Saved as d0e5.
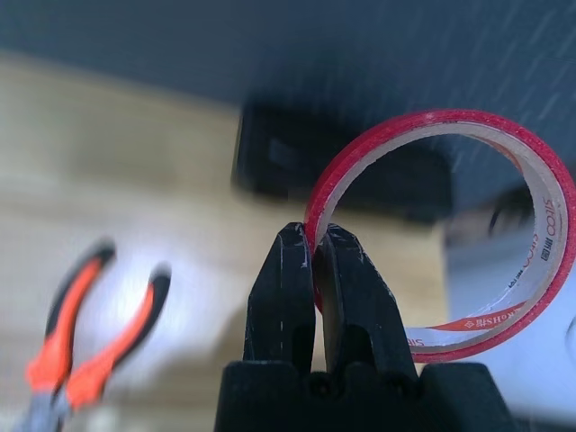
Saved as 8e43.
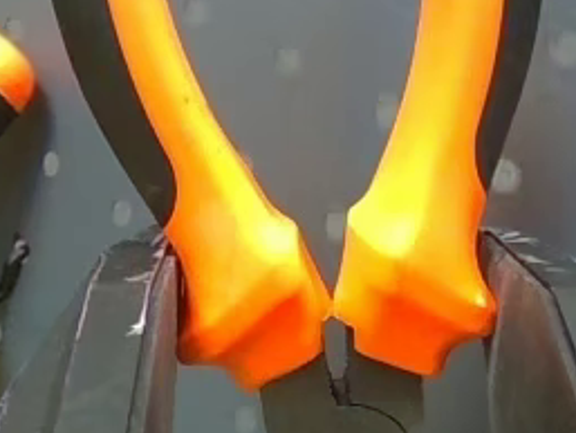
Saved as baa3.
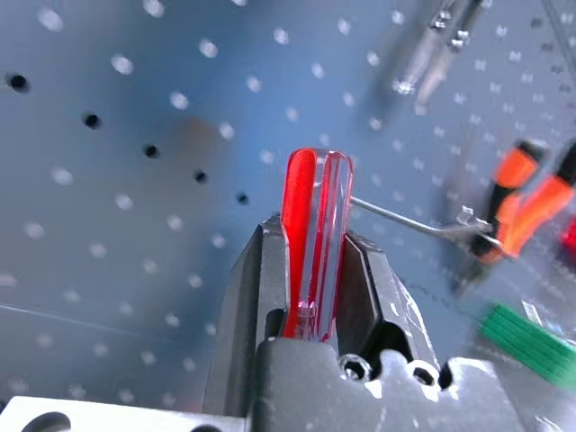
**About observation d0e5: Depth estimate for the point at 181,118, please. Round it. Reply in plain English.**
I'd estimate 0.31 m.

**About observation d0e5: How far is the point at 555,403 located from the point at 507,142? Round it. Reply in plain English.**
Estimated: 0.67 m.

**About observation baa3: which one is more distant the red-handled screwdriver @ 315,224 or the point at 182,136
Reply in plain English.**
The point at 182,136, by depth.

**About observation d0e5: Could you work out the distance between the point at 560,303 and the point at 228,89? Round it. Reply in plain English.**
About 0.53 m, straight-line.

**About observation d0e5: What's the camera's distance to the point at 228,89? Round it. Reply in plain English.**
Maybe 0.29 m.

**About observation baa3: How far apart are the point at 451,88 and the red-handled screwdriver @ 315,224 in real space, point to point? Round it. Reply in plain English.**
That's roughly 0.25 m.

